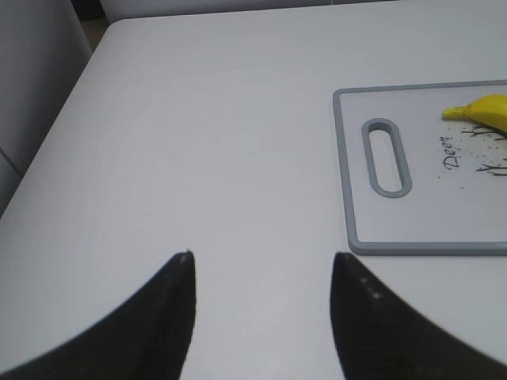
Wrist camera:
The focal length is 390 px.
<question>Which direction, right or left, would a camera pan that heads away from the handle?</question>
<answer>Left</answer>
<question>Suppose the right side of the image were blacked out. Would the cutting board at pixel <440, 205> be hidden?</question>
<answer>Yes</answer>
